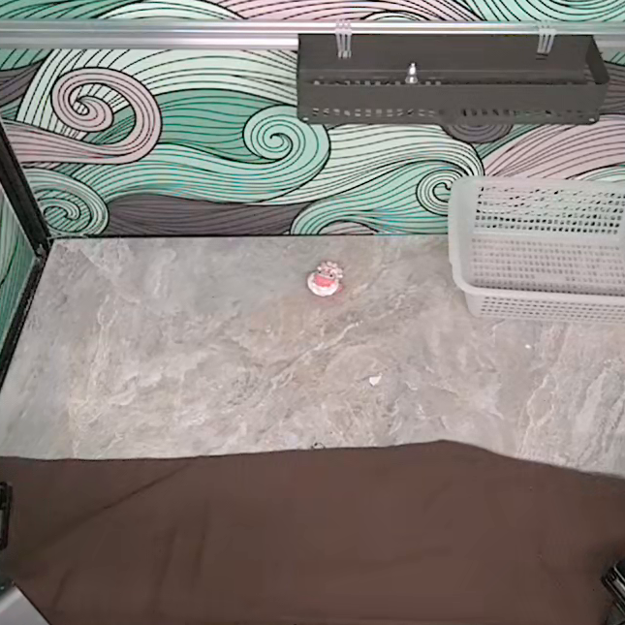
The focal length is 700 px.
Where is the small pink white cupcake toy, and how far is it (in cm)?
(327, 281), 114.7 cm
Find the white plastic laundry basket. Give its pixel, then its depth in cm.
(524, 249), 123.0 cm
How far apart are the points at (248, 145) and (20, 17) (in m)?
0.369
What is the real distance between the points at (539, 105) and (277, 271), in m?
0.510
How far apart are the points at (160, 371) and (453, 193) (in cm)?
55.9
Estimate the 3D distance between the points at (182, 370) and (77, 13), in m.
0.530
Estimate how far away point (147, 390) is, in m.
1.045
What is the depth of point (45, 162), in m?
1.173
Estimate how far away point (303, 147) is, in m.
1.161
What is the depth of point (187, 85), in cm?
106.3
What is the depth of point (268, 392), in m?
1.041
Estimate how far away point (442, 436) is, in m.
0.994
